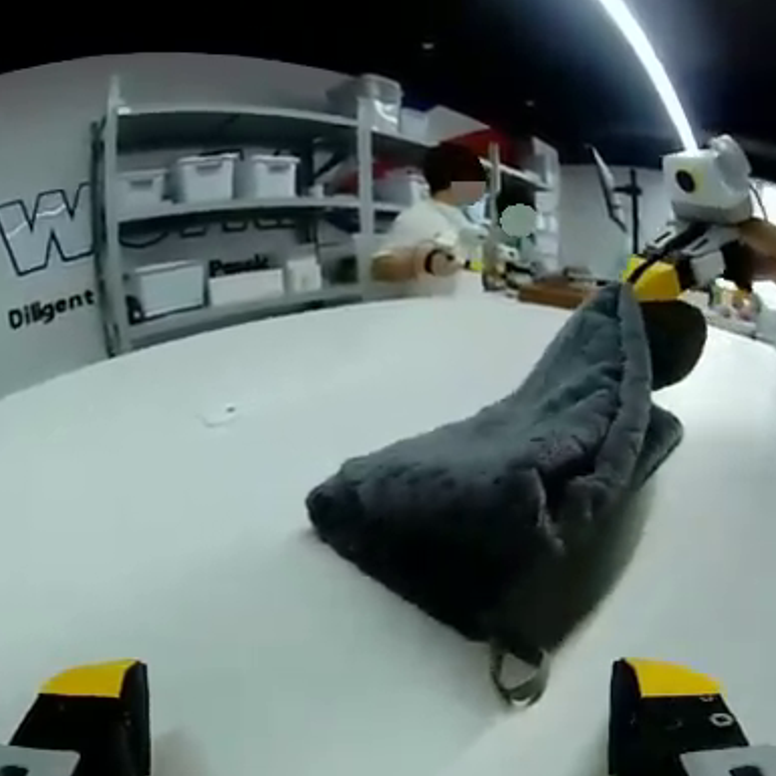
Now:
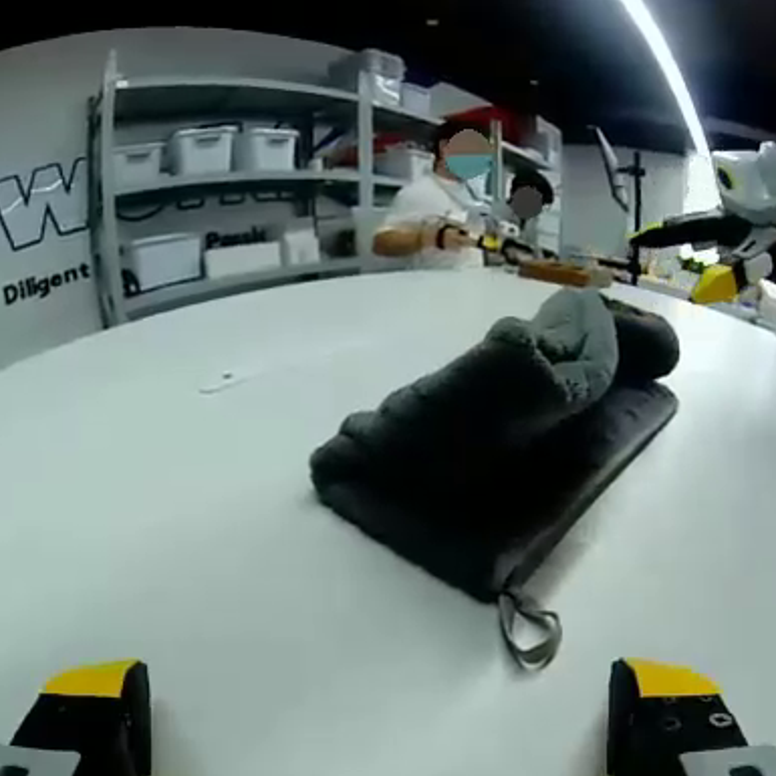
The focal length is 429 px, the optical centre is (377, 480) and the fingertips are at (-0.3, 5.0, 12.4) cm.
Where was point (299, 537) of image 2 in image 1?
[297, 573]
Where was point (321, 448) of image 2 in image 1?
[321, 486]
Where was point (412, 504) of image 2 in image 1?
[408, 542]
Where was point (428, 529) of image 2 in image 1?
[424, 567]
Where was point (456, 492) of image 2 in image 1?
[453, 530]
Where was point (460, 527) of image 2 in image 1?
[457, 562]
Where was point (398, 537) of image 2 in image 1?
[395, 574]
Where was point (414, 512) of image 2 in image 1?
[410, 550]
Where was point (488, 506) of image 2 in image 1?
[485, 543]
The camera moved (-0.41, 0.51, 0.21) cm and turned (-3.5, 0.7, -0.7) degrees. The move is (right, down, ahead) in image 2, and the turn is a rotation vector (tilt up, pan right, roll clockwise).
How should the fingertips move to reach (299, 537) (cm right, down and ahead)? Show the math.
Match in image 1: (297, 573)
Lens distortion: small
Corrected for the turn = (297, 573) rotated by (3.5, -0.7, 0.7) degrees = (292, 545)
Parallax in y = 545 − 537 = 8 px, too small to triangulate
Estimated depth ≈ 19.4 cm
Right of the camera = (x − centre x) × depth ÷ focal length = (299 − 377) × 19.4 ÷ 429 = -3.5 cm
Down from the camera = (y − centre y) × depth ÷ focal length = (537 − 480) × 19.4 ÷ 429 = 2.6 cm
Offset = (right, down, depth) − fingertips = (-3.5, 2.6, 19.4) − (-0.3, 5.0, 12.4) = (-3.2, -2.4, 7.0) cm
Between the fingers? no
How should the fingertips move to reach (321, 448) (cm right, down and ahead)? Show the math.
Match in image 1: (321, 486)
Lens distortion: small
Corrected for the turn = (321, 486) rotated by (3.5, -0.7, 0.7) degrees = (316, 459)
Parallax in y = 459 − 448 = 11 px
Pixels from centre = 459 − 480 = -21 px
Depth = (focal length × move down − pixels from centre × move ahead) ÷ parallax = (429 × 0.51 − (-21) × 0.21) ÷ 11 = (218.79 − (-4.41)) ÷ 11 = 223.2 ÷ 11 = 20.3 cm
Right of the camera = (x − centre x) × depth ÷ focal length = (321 − 377) × 20.3 ÷ 429 = -2.6 cm
Down from the camera = (y − centre y) × depth ÷ focal length = (448 − 480) × 20.3 ÷ 429 = -1.5 cm
Offset = (right, down, depth) − fingertips = (-2.6, -1.5, 20.3) − (-0.3, 5.0, 12.4) = (-2.3, -6.5, 7.9) cm
Between the fingers? no
